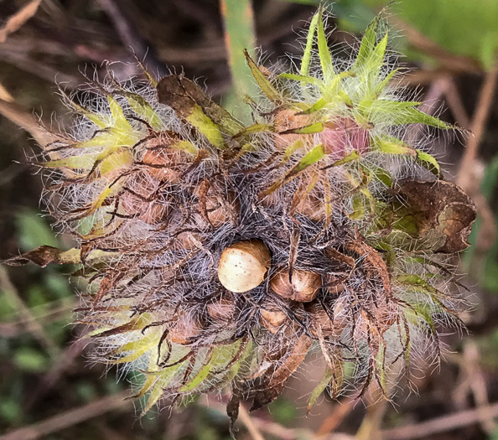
Can you estimate how wide the fuzzy flower head actually is? 3.8 centimeters
Estimate the camera's range to the dried brown leaf at (438, 214). 6.6 centimeters
